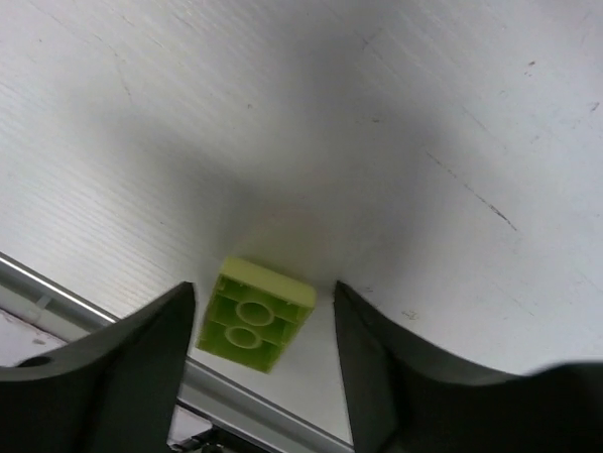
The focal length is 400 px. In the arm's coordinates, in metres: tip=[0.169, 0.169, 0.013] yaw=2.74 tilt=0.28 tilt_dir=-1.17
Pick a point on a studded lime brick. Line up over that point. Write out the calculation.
Studded lime brick: at (258, 308)
Where the gripper would land: (263, 292)
Offset right in the image ~ 0.002 m
Offset up in the image ~ 0.004 m
Image right, in the arm's axes = (cos(yaw), sin(yaw)) = (cos(2.74), sin(2.74)) = (-0.920, 0.391)
Image up, in the arm's axes = (-sin(yaw), cos(yaw)) = (-0.391, -0.920)
Move = offset right * image right + offset up * image up = 0.002 * (-0.920, 0.391) + 0.004 * (-0.391, -0.920) = (-0.003, -0.003) m
New position = tip + move = (0.169, 0.169) + (-0.003, -0.003) = (0.166, 0.166) m
Distance to move = sqrt((-0.003)**2 + (-0.003)**2) = 0.004 m
Lined up before the move (within 0.02 m)? 0.004 < 0.02, so yes
